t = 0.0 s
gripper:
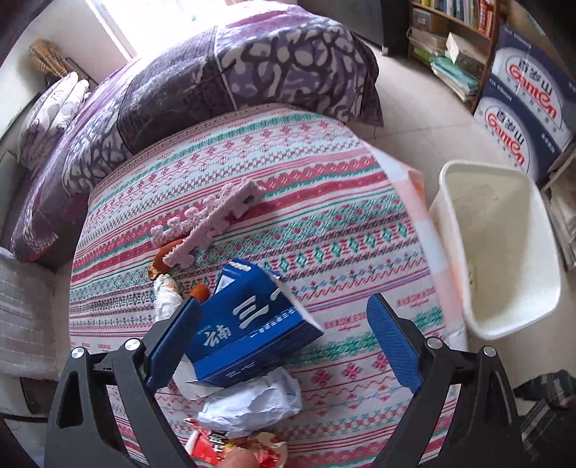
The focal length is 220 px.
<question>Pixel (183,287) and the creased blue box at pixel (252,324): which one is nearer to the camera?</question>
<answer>The creased blue box at pixel (252,324), I think.</answer>
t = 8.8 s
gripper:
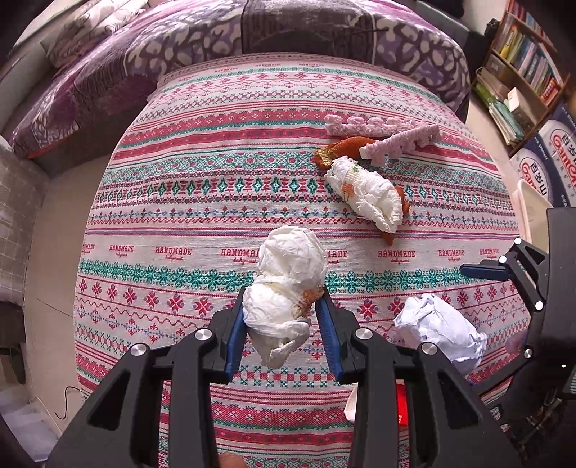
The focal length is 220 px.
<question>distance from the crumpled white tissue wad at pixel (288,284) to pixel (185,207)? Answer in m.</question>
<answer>0.161 metres or so.</answer>
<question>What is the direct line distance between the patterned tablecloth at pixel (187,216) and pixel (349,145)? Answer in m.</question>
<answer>It comes to 0.176 metres.</answer>
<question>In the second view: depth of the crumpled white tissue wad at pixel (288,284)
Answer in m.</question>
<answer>It's 0.094 metres away.</answer>
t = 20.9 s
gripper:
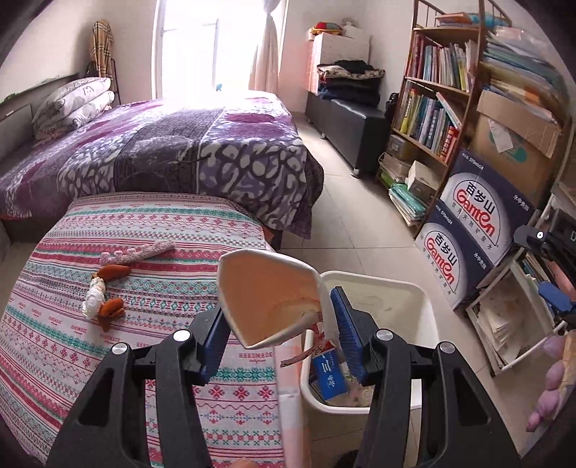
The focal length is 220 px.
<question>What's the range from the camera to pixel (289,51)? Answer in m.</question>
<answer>Roughly 1.717 metres from the viewpoint.</answer>
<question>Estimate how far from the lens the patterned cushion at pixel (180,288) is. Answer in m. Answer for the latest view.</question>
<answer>I'd estimate 0.301 metres.</answer>
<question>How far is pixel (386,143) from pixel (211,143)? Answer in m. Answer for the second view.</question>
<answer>I get 0.193 metres.</answer>
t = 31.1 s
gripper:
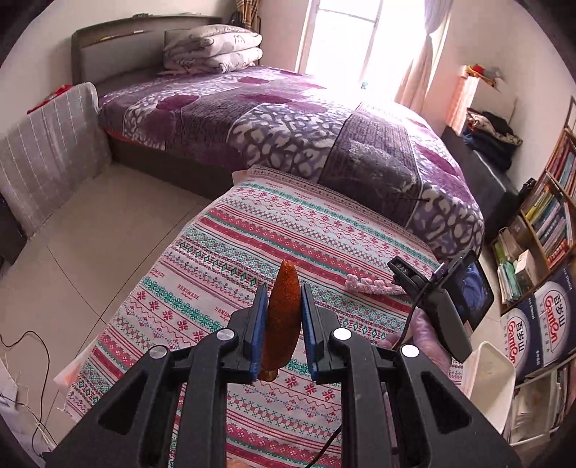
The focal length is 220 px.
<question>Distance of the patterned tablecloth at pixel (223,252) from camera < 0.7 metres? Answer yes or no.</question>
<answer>Yes.</answer>
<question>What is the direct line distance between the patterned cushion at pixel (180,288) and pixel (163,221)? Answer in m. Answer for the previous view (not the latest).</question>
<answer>My estimate is 0.165 metres.</answer>
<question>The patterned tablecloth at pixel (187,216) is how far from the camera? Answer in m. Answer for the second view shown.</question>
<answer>Approximately 0.205 metres.</answer>
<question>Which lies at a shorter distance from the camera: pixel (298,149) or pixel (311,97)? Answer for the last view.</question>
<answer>Pixel (298,149) is closer.</answer>
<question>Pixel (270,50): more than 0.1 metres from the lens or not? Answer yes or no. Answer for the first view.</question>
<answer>Yes.</answer>
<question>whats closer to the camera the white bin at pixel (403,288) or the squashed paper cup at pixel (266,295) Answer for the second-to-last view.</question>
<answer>Pretty sure it's the squashed paper cup.</answer>
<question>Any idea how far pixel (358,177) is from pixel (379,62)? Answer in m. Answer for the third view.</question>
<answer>I'd say 1.173 metres.</answer>
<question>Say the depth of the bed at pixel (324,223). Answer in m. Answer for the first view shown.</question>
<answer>Estimated at 0.220 metres.</answer>
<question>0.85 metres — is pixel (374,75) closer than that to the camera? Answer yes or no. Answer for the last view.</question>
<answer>No.</answer>
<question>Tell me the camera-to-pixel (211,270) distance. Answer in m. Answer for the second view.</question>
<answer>I'd estimate 0.187 metres.</answer>
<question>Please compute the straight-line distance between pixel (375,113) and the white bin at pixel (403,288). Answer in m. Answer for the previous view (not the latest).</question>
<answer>It comes to 1.127 metres.</answer>
